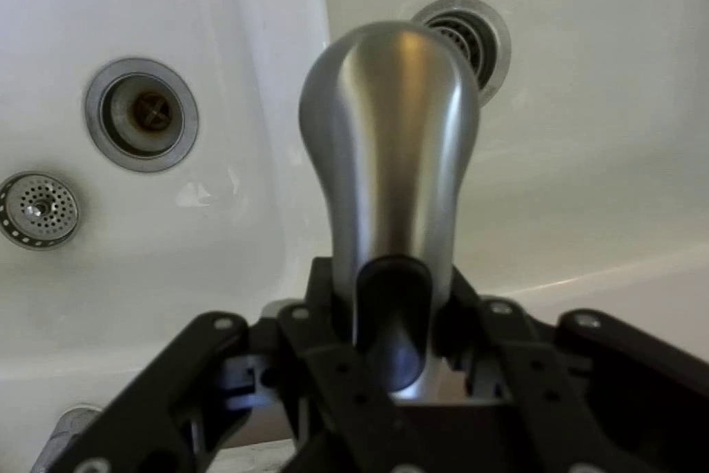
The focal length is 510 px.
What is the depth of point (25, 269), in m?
0.525
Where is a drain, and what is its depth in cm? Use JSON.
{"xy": [35, 202], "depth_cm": 52.3}
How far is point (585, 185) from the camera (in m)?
0.499
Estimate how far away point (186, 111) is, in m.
0.508
